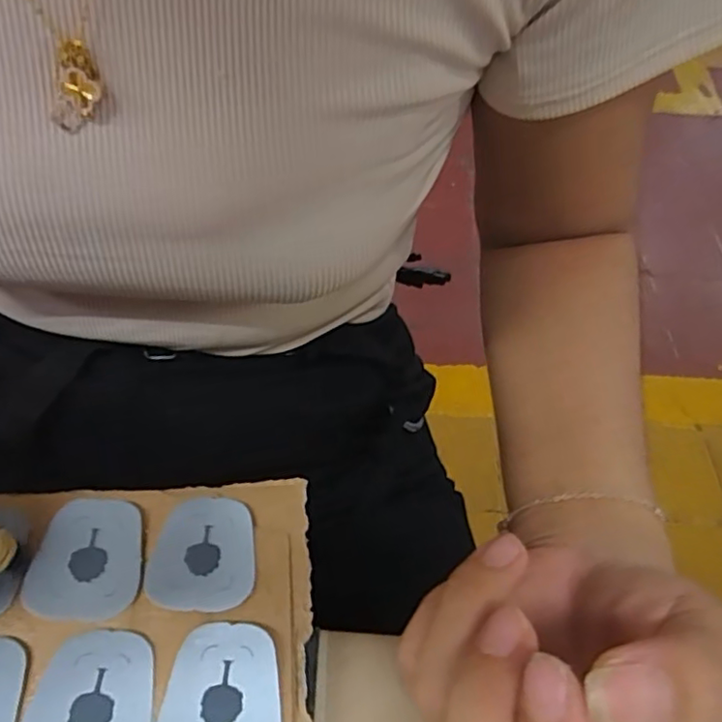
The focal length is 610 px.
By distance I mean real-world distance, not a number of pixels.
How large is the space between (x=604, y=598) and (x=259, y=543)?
0.361 feet

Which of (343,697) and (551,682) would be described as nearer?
(551,682)

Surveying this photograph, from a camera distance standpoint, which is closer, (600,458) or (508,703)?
(508,703)

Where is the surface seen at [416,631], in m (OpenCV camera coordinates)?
(0.015, 0.075, 0.168)

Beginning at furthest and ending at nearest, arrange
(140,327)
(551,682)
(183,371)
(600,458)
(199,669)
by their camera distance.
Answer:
1. (183,371)
2. (140,327)
3. (600,458)
4. (199,669)
5. (551,682)

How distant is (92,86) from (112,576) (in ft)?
0.497

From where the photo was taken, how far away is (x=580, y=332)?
27.9 centimetres

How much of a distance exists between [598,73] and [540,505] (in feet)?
0.526

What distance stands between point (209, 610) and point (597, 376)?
7.21 inches

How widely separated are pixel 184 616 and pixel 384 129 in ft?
0.557

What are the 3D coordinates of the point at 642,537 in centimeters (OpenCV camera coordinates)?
(10.1, 6.4, 21.9)

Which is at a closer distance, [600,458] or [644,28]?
[644,28]

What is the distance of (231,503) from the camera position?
0.216m

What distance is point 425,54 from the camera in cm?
18.7

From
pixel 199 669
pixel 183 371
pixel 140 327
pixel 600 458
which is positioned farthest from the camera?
pixel 183 371

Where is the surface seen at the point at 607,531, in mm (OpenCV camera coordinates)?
(89, 62, 221)

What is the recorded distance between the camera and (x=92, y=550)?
0.658 feet

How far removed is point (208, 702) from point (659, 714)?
11.9 cm

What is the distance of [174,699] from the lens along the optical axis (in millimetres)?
174

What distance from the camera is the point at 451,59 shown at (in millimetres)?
192

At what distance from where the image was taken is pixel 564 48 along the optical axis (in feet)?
0.669

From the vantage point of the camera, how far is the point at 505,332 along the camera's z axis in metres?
0.307

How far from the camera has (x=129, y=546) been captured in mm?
202
